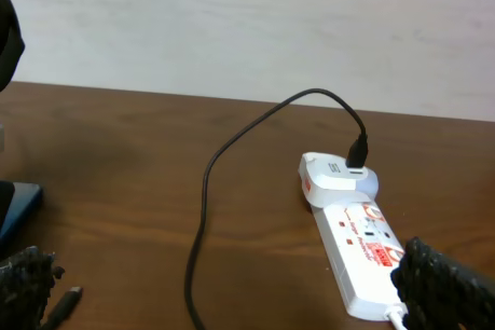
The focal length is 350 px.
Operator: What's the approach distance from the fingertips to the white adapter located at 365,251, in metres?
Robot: 0.162m
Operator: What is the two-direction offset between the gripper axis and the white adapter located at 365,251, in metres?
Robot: right by 0.124m, down by 0.127m
